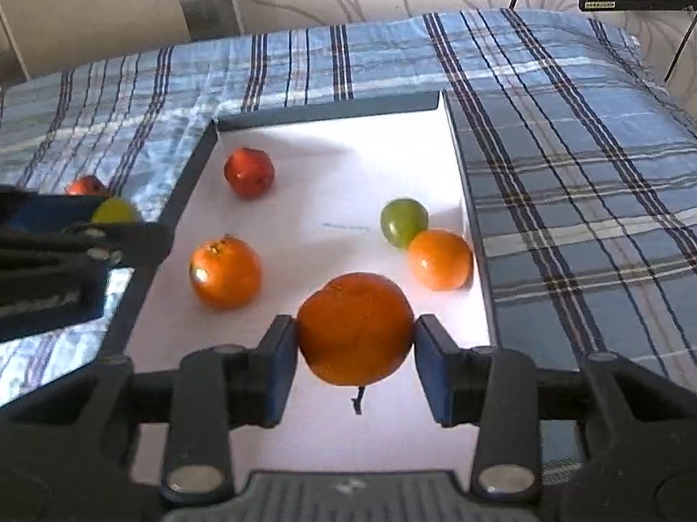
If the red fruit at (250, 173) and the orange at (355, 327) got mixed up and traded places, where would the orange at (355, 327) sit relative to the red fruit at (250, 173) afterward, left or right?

left

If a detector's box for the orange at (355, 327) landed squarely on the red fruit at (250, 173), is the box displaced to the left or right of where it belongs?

left

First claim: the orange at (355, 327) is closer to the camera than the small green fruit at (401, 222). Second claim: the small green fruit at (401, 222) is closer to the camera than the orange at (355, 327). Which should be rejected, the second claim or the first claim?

the second claim

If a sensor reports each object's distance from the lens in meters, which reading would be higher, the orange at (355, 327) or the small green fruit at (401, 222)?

the small green fruit

